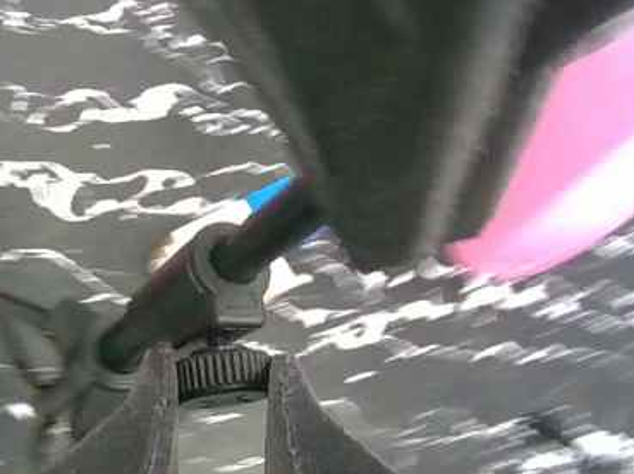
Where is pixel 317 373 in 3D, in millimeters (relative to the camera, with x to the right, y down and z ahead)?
(0, 69, 341)

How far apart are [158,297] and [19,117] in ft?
0.674

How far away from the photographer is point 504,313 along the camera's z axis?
0.429 metres

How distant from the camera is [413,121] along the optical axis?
0.084 meters

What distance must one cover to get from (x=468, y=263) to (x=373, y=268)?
13.16 inches

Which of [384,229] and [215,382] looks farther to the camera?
[215,382]

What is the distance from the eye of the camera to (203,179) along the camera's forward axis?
35.3 centimetres

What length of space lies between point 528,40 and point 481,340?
1.126ft

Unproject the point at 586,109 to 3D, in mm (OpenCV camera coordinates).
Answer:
(134, -64, 361)

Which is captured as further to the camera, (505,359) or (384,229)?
(505,359)

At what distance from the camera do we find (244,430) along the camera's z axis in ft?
1.010

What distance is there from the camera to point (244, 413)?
312mm

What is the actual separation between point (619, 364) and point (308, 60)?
441 millimetres

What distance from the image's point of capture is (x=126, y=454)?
8.5 centimetres

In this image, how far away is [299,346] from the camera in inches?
13.46

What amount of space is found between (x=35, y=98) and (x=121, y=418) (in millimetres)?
264

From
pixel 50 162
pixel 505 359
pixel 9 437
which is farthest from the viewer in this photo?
pixel 505 359

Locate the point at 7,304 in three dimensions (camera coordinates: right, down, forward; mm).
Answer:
(-132, 29, 274)

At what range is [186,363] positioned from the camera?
0.131 meters

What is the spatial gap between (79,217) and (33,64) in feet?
0.279

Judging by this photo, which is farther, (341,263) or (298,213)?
(341,263)

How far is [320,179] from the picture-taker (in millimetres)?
97

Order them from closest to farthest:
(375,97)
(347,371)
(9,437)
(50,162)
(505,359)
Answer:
(375,97)
(9,437)
(50,162)
(347,371)
(505,359)
